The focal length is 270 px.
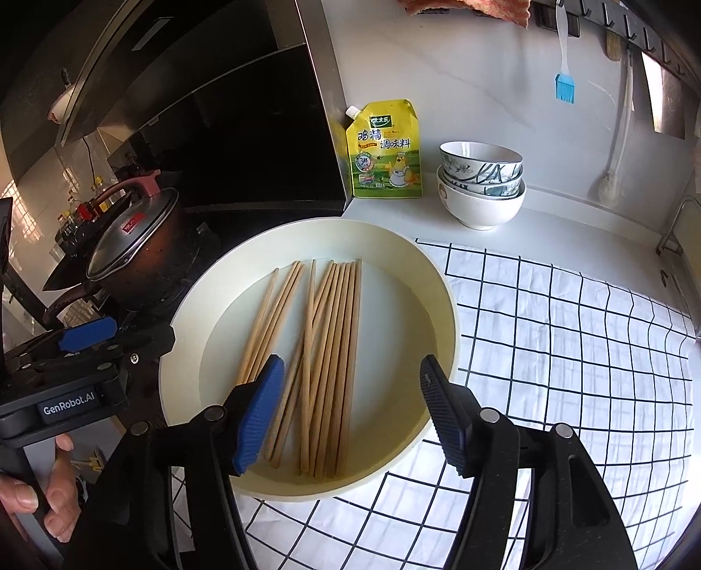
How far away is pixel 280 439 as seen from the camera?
210mm

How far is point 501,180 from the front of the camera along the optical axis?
0.891 ft

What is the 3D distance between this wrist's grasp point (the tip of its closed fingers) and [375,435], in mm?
108

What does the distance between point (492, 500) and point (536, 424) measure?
0.223m

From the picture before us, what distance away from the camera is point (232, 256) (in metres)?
0.305

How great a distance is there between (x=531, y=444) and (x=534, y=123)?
44.5 cm

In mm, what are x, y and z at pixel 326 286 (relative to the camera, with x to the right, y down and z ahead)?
(-29, -15, 308)

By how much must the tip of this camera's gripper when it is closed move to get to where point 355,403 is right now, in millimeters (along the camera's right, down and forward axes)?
(2, 55, 95)

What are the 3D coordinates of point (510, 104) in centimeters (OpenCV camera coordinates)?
(23.9, -29.3, 27.3)

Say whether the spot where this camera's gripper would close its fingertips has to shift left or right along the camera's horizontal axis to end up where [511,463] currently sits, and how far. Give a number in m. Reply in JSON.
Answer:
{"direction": "right", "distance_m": 0.040}

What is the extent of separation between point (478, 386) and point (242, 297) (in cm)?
29.4

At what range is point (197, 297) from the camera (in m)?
0.281

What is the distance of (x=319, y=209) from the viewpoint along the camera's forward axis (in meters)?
0.471

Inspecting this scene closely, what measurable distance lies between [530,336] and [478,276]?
0.098 meters

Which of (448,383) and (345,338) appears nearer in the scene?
(448,383)

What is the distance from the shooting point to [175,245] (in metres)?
0.306

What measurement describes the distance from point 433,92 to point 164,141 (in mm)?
593

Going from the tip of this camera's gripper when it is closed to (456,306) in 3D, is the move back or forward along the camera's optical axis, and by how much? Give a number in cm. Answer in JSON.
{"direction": "forward", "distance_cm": 7.2}

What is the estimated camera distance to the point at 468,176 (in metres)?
0.286

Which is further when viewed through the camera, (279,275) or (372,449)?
(279,275)

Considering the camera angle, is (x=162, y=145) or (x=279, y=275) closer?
(x=279, y=275)

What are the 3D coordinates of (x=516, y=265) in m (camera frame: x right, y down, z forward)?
(0.207, -0.042, 0.291)

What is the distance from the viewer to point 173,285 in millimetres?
318

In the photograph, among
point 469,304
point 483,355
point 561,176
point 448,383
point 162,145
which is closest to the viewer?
point 448,383

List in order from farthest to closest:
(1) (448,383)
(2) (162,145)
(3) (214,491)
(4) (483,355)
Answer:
1. (2) (162,145)
2. (4) (483,355)
3. (1) (448,383)
4. (3) (214,491)

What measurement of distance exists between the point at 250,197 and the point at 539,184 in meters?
0.564

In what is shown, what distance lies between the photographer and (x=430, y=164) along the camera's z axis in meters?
0.408
